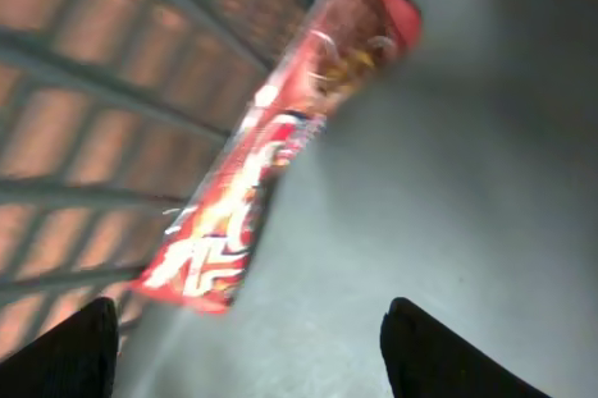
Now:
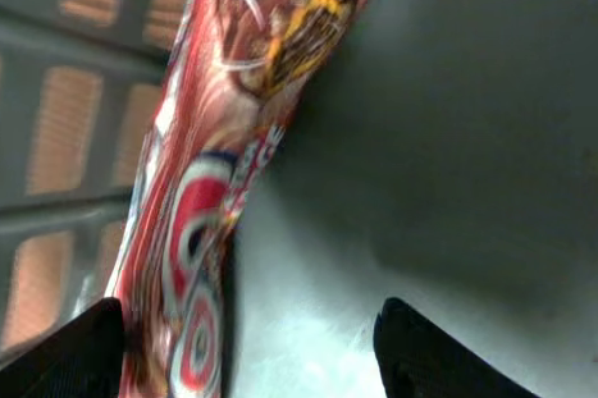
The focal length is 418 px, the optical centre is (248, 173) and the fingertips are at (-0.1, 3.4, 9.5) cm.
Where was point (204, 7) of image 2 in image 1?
[306, 45]
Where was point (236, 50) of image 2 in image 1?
[319, 69]
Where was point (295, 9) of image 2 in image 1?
[350, 58]
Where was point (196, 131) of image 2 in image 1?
[286, 100]
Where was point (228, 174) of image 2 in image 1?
[298, 124]
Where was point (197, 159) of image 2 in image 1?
[283, 113]
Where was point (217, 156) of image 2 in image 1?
[294, 115]
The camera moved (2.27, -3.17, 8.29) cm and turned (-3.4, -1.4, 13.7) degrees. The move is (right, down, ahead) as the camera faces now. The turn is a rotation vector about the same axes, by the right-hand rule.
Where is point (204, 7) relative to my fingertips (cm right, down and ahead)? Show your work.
Match in image 1: (306, 45)
Lens distortion: small
Corrected for the turn = (306, 45) rotated by (3.4, 1.4, -13.7) degrees = (282, 5)
Disparity in x = 282 - 204 = 78 px
Pixels from centre = 282 - 248 = 34 px
Depth = (focal length * move right - pixels from centre * move ahead) / disparity = (418 * 2.27 - 34 * 8.29) / 78 = (948.86 - 281.86) / 78 = 667 / 78 = 8.6 cm
Right of the camera = (x - centre x) * depth / focal length = (204 - 248) * 8.6 / 418 = -0.9 cm
Down from the camera = (y - centre y) * depth / focal length = (7 - 173) * 8.6 / 418 = -3.4 cm
Offset = (right, down, depth) - fingertips = (-0.9, -3.4, 8.6) - (-0.1, 3.4, 9.5) = (-0.8, -6.8, -0.9) cm
Between the fingers? no
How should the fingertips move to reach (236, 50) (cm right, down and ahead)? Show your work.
Match in image 1: (319, 69)
Lens distortion: small
Corrected for the turn = (319, 69) rotated by (3.4, 1.4, -13.7) degrees = (301, 27)
Disparity in x = 301 - 236 = 65 px
Pixels from centre = 301 - 248 = 53 px
Depth = (focal length * move right - pixels from centre * move ahead) / disparity = (418 * 2.27 - 53 * 8.29) / 65 = (948.86 - 439.37) / 65 = 509.49 / 65 = 7.8 cm
Right of the camera = (x - centre x) * depth / focal length = (236 - 248) * 7.8 / 418 = -0.2 cm
Down from the camera = (y - centre y) * depth / focal length = (50 - 173) * 7.8 / 418 = -2.3 cm
Offset = (right, down, depth) - fingertips = (-0.2, -2.3, 7.8) - (-0.1, 3.4, 9.5) = (-0.1, -5.7, -1.7) cm
Between the fingers? no
